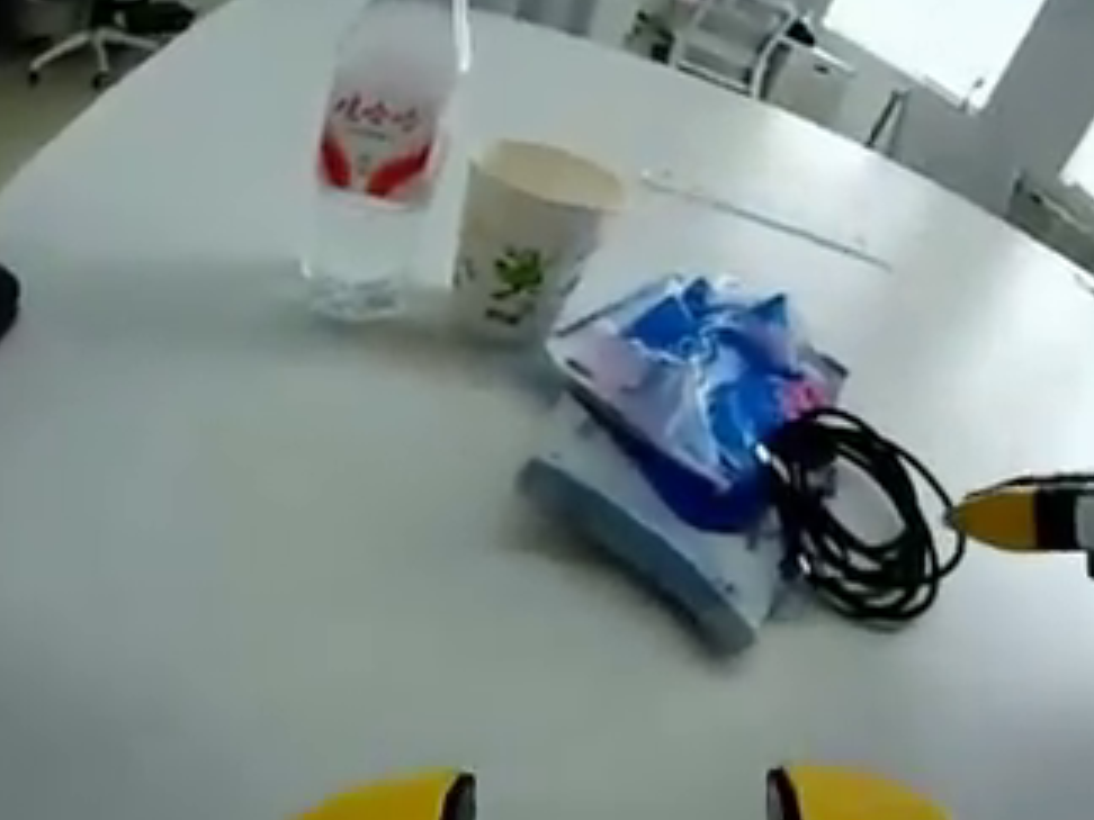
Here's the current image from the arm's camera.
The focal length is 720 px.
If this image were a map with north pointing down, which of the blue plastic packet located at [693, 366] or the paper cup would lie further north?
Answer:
The blue plastic packet
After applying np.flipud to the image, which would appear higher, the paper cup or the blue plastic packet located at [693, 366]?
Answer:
The blue plastic packet
